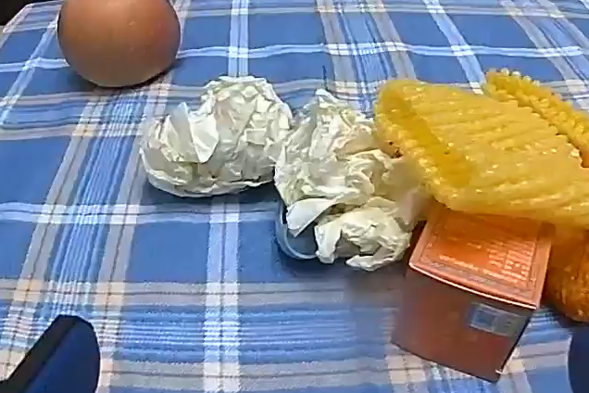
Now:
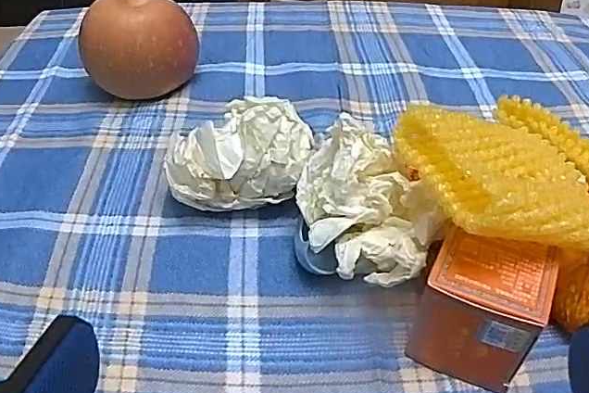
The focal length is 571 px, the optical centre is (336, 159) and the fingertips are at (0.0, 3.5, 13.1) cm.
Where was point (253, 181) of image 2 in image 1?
[231, 164]
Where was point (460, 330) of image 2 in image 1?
[448, 314]
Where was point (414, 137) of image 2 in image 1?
[395, 112]
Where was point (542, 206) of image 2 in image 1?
[531, 178]
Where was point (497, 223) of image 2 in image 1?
[483, 197]
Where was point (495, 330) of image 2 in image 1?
[485, 314]
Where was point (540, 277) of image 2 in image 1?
[531, 256]
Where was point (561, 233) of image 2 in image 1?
[553, 207]
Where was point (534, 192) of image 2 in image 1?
[523, 164]
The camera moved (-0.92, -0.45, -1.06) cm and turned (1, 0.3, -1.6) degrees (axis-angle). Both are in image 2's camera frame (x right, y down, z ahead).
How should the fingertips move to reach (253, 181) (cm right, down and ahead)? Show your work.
Match in image 1: (231, 164)
Lens distortion: small
With the camera's turn undone = (231, 164) rotated by (-1, -0.3, 1.6) degrees = (228, 171)
Shift in x = 228 - 253 = -25 px
Pixels from centre = 228 - 336 = -108 px
Depth = (focal length * move right - pixels from centre * move ahead) / shift = (571 * (-0.92) - (-108) * (-1.06)) / (-25) = (-525.32 - 114.48) / (-25) = -639.8 / (-25) = 25.6 cm
Right of the camera = (x - centre x) * depth / focal length = (253 - 336) * 25.6 / 571 = -3.7 cm
Down from the camera = (y - centre y) * depth / focal length = (181 - 159) * 25.6 / 571 = 1.0 cm
From the fingertips = (right, down, depth) - fingertips = (-3.7, 1.0, 25.6) - (0.0, 3.5, 13.1) = (-3.7, -2.5, 12.5) cm
Would the fingertips close on that exact spot? no
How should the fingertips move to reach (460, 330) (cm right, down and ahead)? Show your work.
Match in image 1: (448, 314)
Lens distortion: too large to triangulate
Estimated depth ~ 18.9 cm
Right of the camera ~ 4.3 cm
Down from the camera ~ 5.9 cm
From the fingertips = (right, down, depth) - fingertips = (4.3, 5.9, 18.9) - (0.0, 3.5, 13.1) = (4.3, 2.4, 5.8) cm
Would the fingertips close on that exact spot? no
